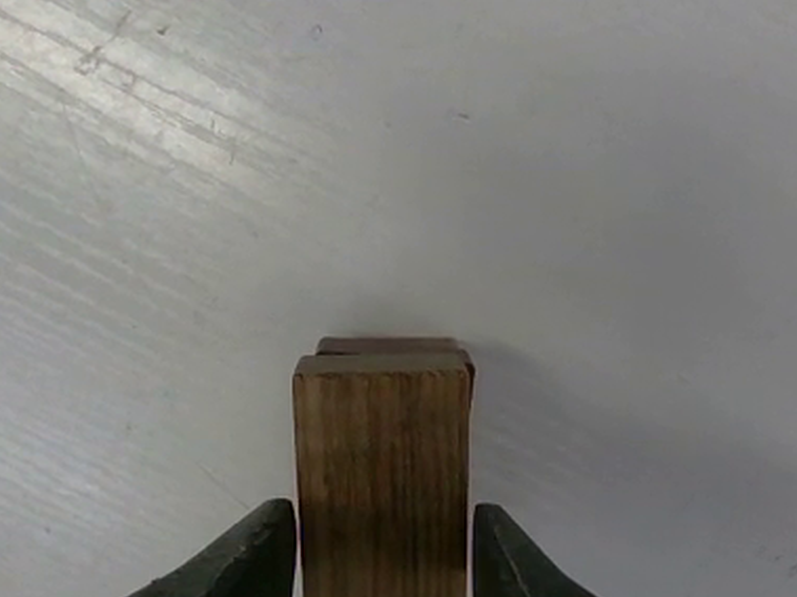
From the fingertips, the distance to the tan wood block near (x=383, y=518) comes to 0.005 meters.
